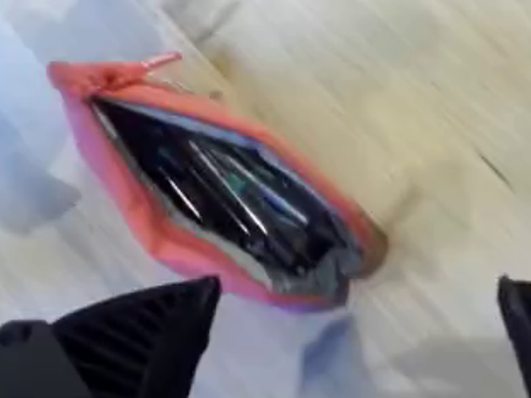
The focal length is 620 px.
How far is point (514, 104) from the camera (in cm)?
41.6
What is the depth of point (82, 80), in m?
0.344
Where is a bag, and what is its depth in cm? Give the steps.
Pixel: (237, 213)
Endpoints: (146, 247), (250, 121)
Size in the image = sqrt((250 - 146)**2 + (247 - 121)**2) = 163 px
Real size ~ 9.4 cm
Depth = focal length * real size / size in the image = 620 * 9.4 / 163 = 35.8 cm
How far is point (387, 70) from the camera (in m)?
0.429
